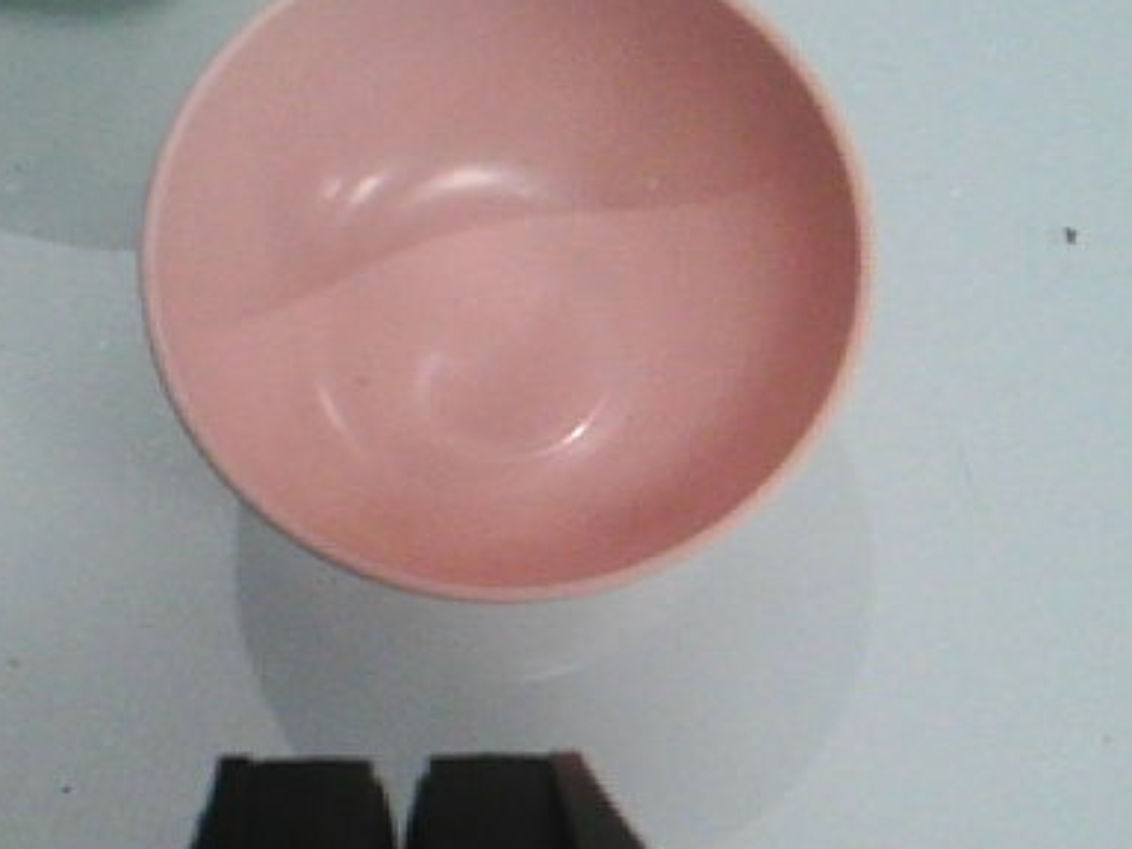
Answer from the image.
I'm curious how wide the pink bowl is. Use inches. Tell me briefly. The width across the pink bowl works out to 5.3 in.
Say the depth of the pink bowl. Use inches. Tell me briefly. The camera is separated from the pink bowl by 12.6 in.
